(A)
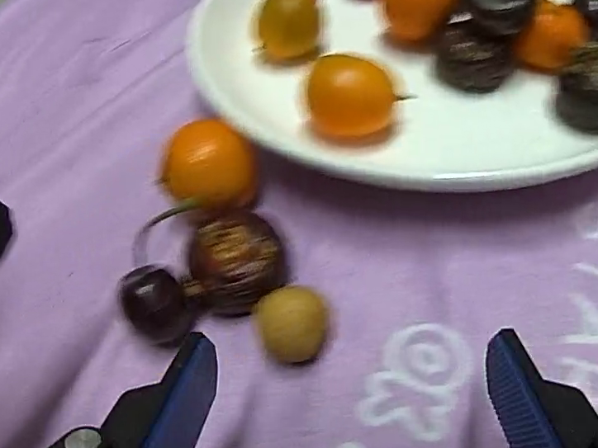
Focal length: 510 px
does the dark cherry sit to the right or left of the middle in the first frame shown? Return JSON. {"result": "left"}
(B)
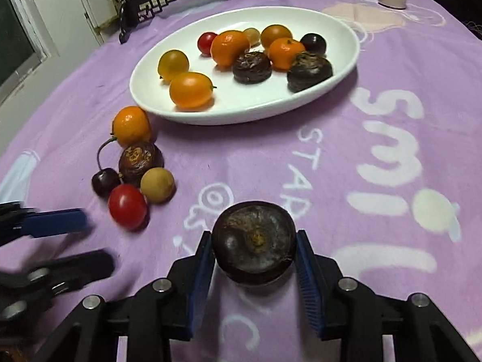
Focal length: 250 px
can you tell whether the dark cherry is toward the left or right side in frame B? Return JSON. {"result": "right"}
